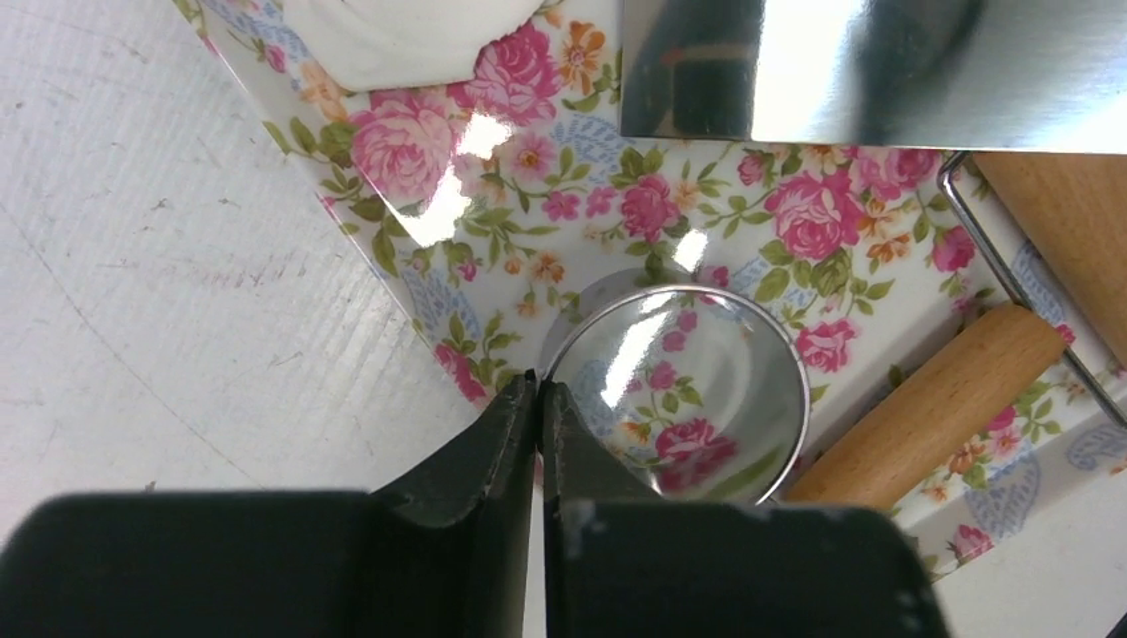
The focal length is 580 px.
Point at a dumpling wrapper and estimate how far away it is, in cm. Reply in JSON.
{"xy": [386, 43], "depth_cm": 14.8}
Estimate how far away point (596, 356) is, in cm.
17.5
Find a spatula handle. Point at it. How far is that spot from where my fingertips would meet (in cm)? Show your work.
Where the fingertips would meet: at (540, 391), depth: about 14.9 cm
Spatula handle: at (972, 379), depth: about 16.4 cm
Ahead = object depth - fingertip depth = 16.4 - 14.9 = 1.5 cm
Right of the fingertips: about 12.4 cm
Down from the fingertips: about -0.2 cm
Distance = sqrt(ahead^2 + right^2 + down^2) = sqrt(1.5^2 + 12.4^2 + (-0.2)^2) = 12.5 cm
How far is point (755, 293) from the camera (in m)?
0.176
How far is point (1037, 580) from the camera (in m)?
0.219
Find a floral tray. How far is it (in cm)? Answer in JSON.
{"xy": [495, 200], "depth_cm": 16.2}
